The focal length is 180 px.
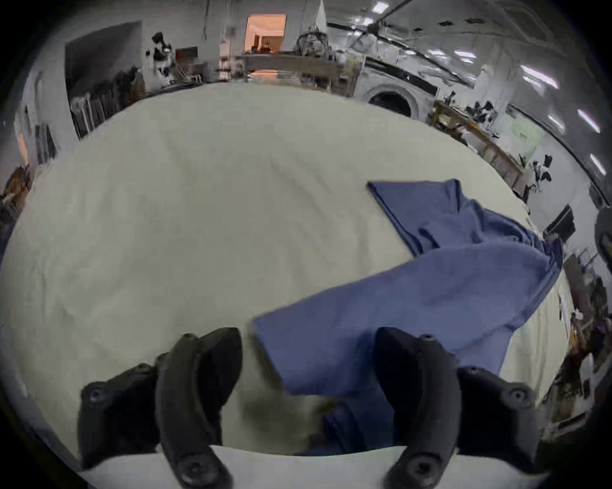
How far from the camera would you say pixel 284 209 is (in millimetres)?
146

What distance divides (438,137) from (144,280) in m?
0.879

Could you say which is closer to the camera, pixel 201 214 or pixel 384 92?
pixel 201 214

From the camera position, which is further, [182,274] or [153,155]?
[153,155]

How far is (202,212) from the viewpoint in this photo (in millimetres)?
132

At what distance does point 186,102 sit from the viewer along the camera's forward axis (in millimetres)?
298

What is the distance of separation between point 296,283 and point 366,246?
0.064m

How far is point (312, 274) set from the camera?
0.393 feet

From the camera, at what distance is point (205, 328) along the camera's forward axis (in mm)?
87

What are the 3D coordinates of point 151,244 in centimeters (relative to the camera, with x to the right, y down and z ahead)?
(-11.7, 0.0, 10.9)

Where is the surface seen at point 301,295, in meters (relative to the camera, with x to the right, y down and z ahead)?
(-0.003, 0.031, 0.110)

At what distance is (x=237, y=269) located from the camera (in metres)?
0.111

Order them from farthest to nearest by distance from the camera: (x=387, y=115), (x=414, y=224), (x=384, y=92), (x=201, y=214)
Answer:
(x=384, y=92), (x=387, y=115), (x=414, y=224), (x=201, y=214)

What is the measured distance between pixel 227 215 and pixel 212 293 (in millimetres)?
63

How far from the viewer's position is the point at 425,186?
219 mm

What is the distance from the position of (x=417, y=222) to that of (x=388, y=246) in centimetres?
5.7

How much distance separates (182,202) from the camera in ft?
0.441

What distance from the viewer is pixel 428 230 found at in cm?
16.4

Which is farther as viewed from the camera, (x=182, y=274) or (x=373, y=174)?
(x=373, y=174)

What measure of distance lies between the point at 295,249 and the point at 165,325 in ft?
0.326

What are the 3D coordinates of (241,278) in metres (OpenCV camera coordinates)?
(-0.040, 0.021, 0.109)

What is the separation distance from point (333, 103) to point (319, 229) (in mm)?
460

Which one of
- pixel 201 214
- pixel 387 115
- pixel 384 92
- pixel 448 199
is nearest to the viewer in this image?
pixel 201 214
